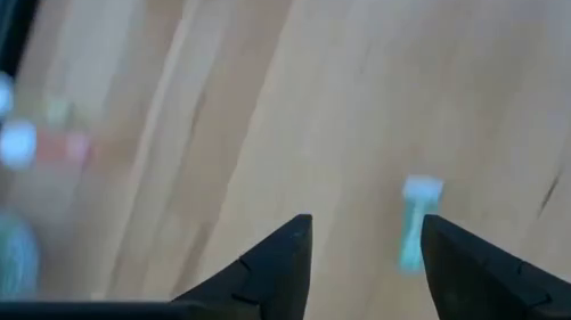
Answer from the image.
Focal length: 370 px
the white cap at x=17, y=136 range from camera = 28 centimetres.
L/R of the white cap at x=17, y=136 w.r.t. gripper = Left.
